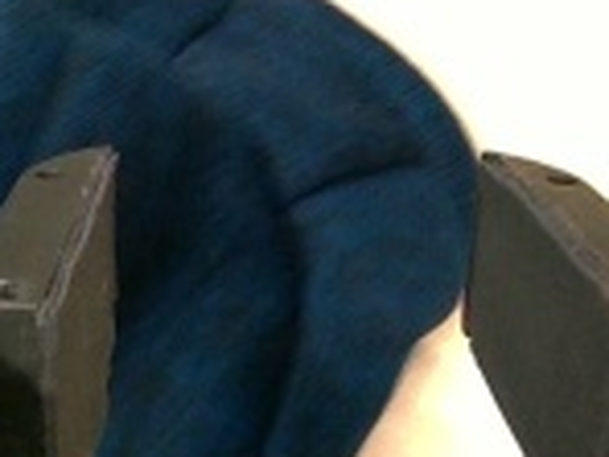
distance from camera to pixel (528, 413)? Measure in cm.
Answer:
9.2
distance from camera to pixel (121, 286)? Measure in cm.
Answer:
14.3
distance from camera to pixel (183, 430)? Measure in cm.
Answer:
14.5
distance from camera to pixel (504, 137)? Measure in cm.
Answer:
21.1
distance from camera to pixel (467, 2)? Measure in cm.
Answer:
22.5
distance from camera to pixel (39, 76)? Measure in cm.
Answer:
12.4
